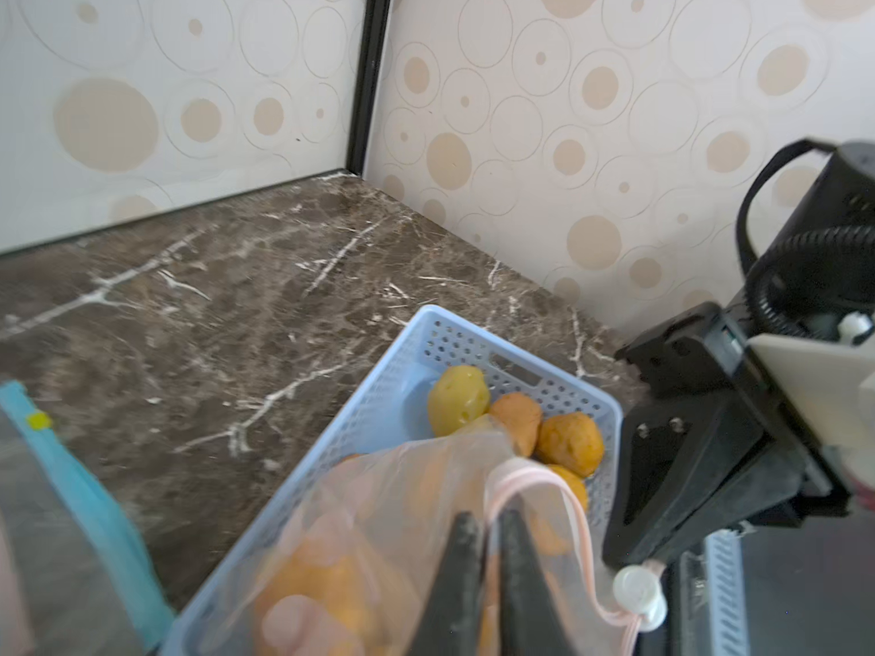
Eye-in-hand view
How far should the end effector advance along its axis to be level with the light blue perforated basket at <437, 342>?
Estimated 0.340 metres.
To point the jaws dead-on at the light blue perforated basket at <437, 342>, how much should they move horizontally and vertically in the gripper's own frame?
Shift 0.062 metres left and 0.156 metres down.
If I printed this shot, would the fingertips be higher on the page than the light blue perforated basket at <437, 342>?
No.
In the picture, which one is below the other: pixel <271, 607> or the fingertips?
Pixel <271, 607> appears below the fingertips in the picture.
